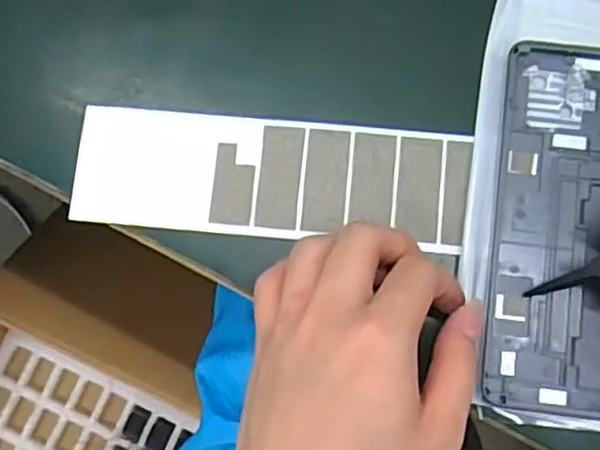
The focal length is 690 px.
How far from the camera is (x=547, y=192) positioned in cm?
32.1

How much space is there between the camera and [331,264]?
0.280 m

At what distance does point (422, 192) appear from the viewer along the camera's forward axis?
0.327m

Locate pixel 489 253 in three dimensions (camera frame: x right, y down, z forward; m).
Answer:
(0.085, 0.013, 0.315)

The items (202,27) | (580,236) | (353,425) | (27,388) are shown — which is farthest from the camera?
(27,388)

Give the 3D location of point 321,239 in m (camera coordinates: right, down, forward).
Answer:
(0.009, 0.006, 0.290)

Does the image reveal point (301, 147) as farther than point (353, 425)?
Yes

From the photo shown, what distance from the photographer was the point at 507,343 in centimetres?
31.1

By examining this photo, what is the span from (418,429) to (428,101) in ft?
0.515

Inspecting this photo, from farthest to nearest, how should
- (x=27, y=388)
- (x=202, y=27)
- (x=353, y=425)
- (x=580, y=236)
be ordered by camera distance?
(x=27, y=388) > (x=202, y=27) > (x=580, y=236) > (x=353, y=425)

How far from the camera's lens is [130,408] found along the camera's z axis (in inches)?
34.95

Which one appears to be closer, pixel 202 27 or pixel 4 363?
pixel 202 27

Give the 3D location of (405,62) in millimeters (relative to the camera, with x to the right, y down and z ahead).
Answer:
(52, -79, 339)

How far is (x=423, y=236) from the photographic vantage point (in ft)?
1.063

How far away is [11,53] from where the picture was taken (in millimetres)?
347

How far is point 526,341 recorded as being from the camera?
31.1cm

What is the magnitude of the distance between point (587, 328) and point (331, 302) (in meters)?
0.126

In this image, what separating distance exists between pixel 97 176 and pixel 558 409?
237 millimetres

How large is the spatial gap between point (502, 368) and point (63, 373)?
0.714m

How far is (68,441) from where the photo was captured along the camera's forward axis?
0.885m

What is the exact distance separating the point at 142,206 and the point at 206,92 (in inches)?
2.55

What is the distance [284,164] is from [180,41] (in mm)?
85

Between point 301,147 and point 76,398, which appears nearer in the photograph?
point 301,147
